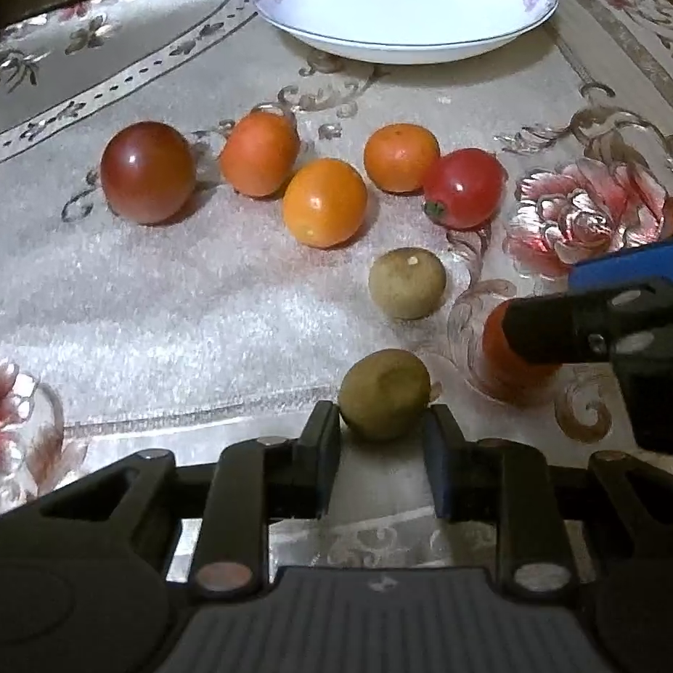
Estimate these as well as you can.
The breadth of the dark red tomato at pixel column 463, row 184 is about 1.2 in.
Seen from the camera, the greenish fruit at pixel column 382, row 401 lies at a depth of 5.8 in.
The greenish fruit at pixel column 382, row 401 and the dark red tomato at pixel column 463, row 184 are 3.5 in apart.
